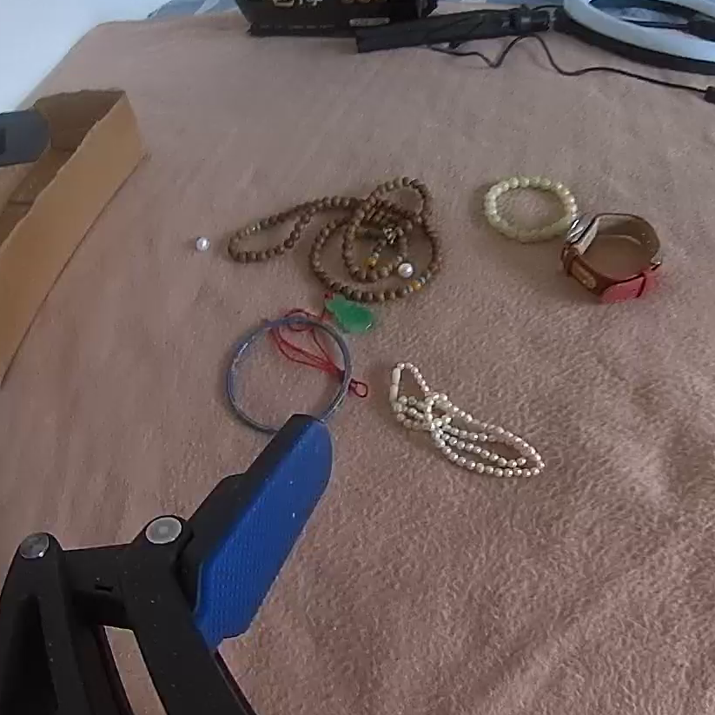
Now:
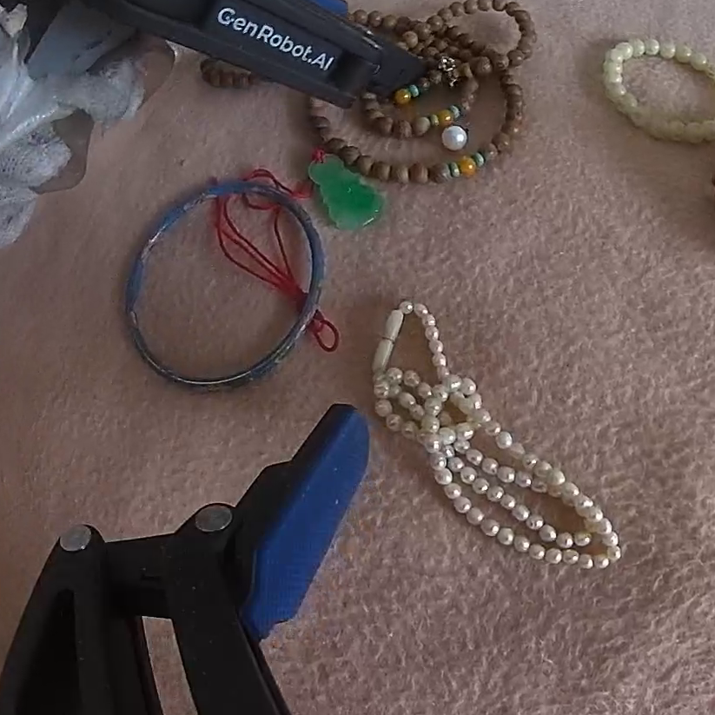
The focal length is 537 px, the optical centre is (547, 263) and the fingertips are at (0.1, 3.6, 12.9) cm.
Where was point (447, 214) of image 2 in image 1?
[411, 313]
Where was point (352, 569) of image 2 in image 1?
[401, 505]
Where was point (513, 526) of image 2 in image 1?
[482, 461]
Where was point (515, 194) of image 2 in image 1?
[446, 294]
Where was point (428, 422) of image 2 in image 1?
[426, 419]
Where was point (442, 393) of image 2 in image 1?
[430, 402]
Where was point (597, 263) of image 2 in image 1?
[499, 322]
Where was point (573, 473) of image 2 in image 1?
[509, 429]
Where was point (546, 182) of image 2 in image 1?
[462, 284]
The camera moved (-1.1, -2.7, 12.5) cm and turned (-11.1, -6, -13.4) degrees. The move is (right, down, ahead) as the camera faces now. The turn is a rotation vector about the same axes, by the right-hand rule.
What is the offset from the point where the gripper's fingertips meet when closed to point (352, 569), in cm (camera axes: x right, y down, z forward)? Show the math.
Match in image 1: (401, 505)
Lens distortion: too large to triangulate
Estimated depth ≈ 11.0 cm
Right of the camera ≈ -4.8 cm
Down from the camera ≈ 7.5 cm
From the fingertips = (right, down, depth) - fingertips = (-4.8, 7.5, 11.0) - (0.1, 3.6, 12.9) = (-4.9, 3.9, -1.9) cm
Is that point where the fingertips would close? no
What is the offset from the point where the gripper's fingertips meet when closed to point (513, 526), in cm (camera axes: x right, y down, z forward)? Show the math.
Match in image 1: (482, 461)
Lens distortion: large, but it mostly cancels out here
Without the rotation = (482, 461) rotated by (11.1, 6, 13.4) degrees = (510, 336)
Disparity in y = 336 - 526 = -190 px
Pixels from centre = 336 - 263 = 73 px
Depth = (focal length × move down - pixels from centre × move ahead) / disparity = (537 × (-2.7) - 73 × 12.5) / (-190) = (-1449.9 - 912.5) / (-190) = -2362.4 / (-190) = 12.4 cm
Right of the camera ≈ -0.9 cm
Down from the camera ≈ 6.6 cm
From the fingertips = (right, down, depth) - fingertips = (-0.9, 6.6, 12.4) - (0.1, 3.6, 12.9) = (-1.0, 3.0, -0.5) cm
Is that point where the fingertips would close? no
